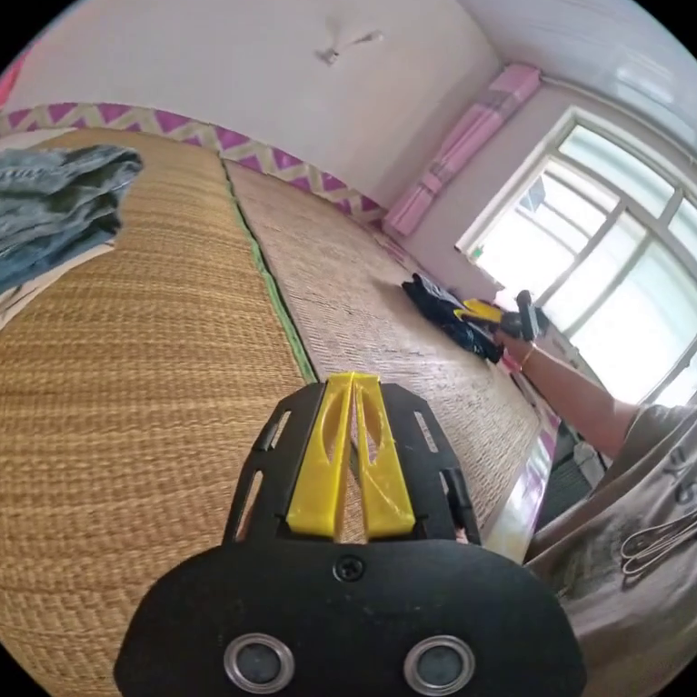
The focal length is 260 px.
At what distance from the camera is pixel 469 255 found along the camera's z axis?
2.270 meters

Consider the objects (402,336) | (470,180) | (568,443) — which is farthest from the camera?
(470,180)

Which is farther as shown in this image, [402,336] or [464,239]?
[464,239]

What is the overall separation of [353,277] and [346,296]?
0.709 ft

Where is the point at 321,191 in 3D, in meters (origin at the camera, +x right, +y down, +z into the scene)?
(-0.276, -1.573, 2.313)

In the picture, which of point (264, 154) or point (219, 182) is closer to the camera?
point (219, 182)

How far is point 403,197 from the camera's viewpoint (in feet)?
8.060

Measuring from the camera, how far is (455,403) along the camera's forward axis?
25.22 inches

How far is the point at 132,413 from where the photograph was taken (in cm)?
19.8

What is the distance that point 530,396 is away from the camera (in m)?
1.231

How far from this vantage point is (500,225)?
2.140 m

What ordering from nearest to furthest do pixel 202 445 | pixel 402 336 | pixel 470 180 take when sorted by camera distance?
pixel 202 445 < pixel 402 336 < pixel 470 180

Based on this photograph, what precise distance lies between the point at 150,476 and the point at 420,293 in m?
1.143

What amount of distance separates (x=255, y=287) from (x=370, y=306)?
1.303 ft

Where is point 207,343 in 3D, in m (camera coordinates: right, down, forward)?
(-0.193, -0.010, 0.322)

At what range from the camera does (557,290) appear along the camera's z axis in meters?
1.786

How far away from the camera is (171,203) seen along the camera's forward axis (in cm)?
56.3

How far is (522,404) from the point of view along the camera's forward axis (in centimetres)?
102.2

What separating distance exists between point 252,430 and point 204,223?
0.590 meters

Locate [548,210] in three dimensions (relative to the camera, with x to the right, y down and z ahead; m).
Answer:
(1.898, -1.392, 1.834)

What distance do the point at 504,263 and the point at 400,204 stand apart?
4.000 ft

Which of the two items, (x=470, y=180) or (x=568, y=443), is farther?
(x=470, y=180)

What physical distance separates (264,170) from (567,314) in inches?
115.31
